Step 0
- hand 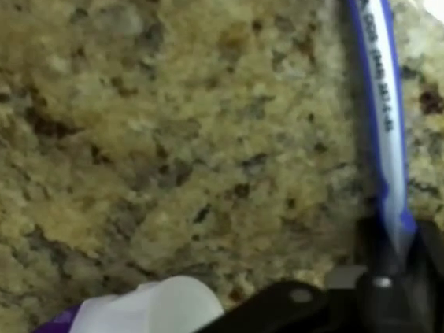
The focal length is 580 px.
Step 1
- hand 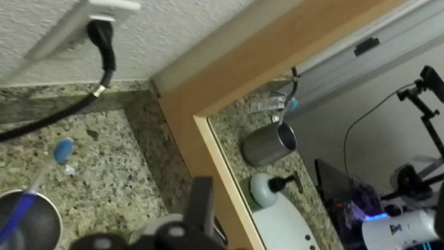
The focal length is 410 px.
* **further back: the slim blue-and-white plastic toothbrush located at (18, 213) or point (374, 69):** point (374, 69)
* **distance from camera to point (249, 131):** 1003 mm
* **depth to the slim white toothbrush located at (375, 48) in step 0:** 129 mm
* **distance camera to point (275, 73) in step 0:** 145 mm
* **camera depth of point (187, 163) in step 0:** 159 mm
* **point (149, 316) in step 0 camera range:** 150 mm
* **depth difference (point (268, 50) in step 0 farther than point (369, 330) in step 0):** 45 mm
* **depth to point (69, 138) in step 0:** 160 mm
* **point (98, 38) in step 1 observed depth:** 444 mm
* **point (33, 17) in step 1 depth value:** 407 mm
